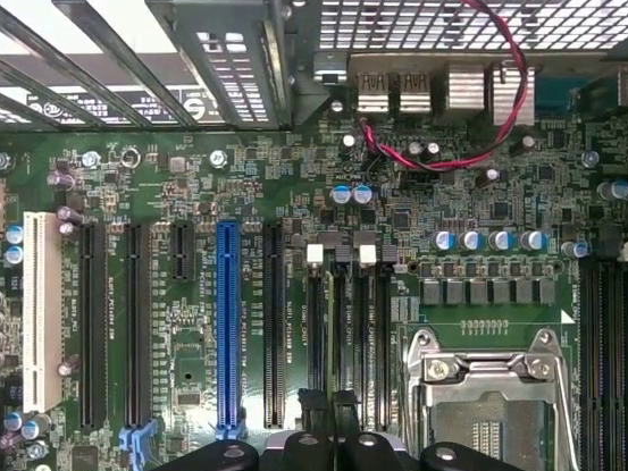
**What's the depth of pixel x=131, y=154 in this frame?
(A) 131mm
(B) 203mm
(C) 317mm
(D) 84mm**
(B) 203mm

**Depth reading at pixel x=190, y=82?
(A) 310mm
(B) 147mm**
(B) 147mm

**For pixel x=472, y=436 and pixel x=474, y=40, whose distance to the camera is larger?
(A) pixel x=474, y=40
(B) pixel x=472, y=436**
(B) pixel x=472, y=436

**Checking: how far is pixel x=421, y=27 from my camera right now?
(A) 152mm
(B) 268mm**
(A) 152mm

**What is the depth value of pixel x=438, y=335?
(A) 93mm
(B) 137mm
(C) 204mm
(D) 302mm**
(C) 204mm

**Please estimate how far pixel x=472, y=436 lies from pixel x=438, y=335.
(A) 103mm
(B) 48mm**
(B) 48mm

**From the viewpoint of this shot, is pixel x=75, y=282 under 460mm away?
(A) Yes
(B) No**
(A) Yes

